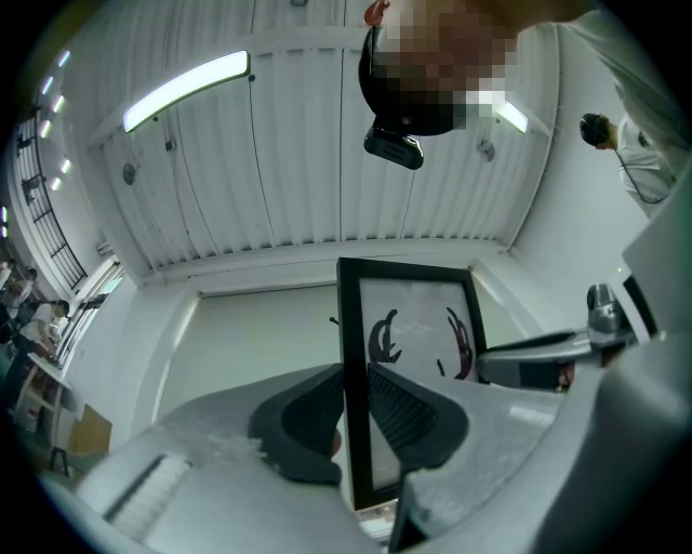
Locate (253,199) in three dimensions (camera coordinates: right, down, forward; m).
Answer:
(-0.885, -0.737, 1.250)

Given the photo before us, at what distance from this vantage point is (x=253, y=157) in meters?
1.021

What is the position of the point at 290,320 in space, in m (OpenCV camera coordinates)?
(-0.535, 0.345, 1.348)

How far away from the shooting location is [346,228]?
161.2 centimetres

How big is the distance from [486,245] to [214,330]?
331.8cm

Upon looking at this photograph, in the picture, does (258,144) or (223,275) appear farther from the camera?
(223,275)

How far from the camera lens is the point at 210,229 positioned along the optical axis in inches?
52.02

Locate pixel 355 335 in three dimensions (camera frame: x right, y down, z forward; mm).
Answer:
(2, 39, 112)

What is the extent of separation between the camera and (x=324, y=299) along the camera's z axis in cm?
155.4

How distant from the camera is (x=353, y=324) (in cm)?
11.5

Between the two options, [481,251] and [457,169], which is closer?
[457,169]

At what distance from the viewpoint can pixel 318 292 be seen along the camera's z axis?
5.303ft

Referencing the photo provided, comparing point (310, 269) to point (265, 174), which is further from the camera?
point (310, 269)

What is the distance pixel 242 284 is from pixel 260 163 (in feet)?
3.762

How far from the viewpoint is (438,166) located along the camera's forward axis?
1268 mm

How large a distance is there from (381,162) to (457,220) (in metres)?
1.162

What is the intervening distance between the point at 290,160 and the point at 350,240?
0.950 m

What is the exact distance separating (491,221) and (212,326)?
11.394ft

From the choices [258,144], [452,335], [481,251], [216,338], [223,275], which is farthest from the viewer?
[481,251]

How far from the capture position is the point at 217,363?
0.992m

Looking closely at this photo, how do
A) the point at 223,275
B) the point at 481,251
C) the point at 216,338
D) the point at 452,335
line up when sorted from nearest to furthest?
the point at 452,335
the point at 216,338
the point at 223,275
the point at 481,251

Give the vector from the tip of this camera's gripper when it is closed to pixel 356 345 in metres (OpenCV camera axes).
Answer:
(-0.005, -0.008, 0.000)

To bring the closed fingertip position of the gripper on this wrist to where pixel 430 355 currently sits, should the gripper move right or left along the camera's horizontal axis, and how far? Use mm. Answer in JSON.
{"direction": "right", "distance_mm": 57}

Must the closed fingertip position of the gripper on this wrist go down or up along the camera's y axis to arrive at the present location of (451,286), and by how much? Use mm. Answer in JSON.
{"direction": "up", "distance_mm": 49}

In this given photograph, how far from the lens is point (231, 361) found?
1.019 meters

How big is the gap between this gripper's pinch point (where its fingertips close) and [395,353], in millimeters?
25

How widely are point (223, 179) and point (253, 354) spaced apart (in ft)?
4.925
